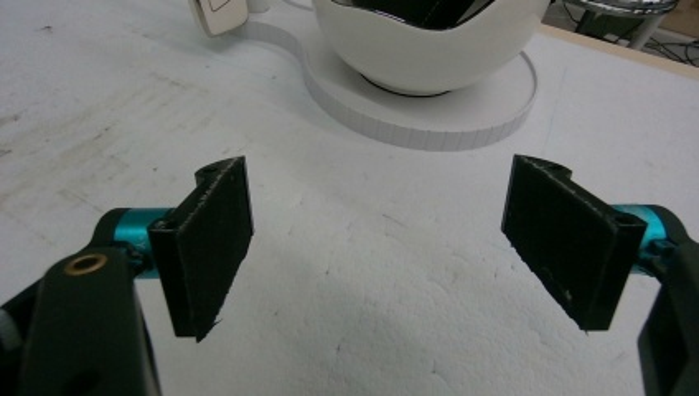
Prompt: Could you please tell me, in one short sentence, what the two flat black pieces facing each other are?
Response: They are the finger pads of the gripper.

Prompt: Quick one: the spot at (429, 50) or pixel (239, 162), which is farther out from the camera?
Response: the spot at (429, 50)

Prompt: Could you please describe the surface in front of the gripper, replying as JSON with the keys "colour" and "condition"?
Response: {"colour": "white", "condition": "slightly textured, with scuffs and small marks"}

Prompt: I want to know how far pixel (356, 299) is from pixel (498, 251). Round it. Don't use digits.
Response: seven centimetres

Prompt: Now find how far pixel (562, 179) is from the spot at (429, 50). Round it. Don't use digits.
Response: eleven centimetres

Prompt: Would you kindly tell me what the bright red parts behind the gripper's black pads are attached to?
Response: Those parts are teal, not red; they're attached to the black pads.

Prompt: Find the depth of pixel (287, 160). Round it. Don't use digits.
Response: twenty centimetres

